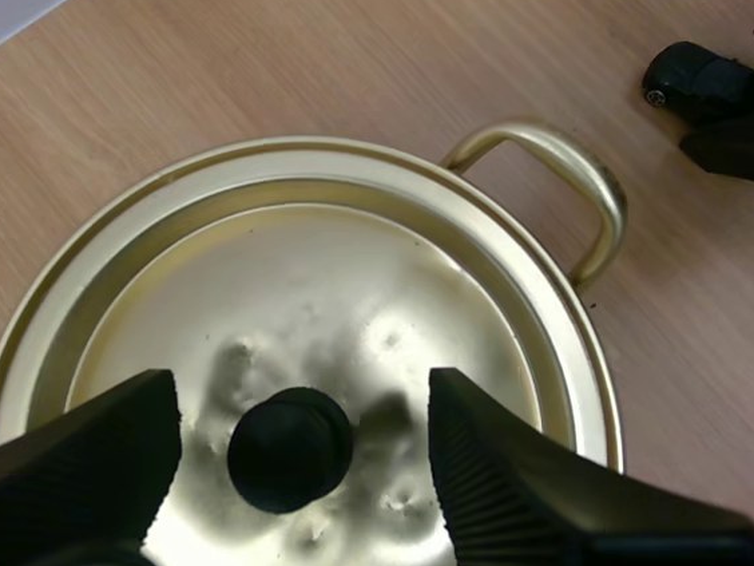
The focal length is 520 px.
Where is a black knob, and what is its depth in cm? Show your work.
Position in the image: (289, 447)
Edge pixels: (264, 401), (316, 499)
Apparent size = √((316 - 264)² + (499 - 401)²) = 111 px
Real size ≈ 2.5 cm
Depth = focal length · real size / apparent size = 520 · 2.5 / 111 = 11.7 cm
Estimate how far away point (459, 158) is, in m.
0.159
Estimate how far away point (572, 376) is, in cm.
14.5
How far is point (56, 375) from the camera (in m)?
0.149
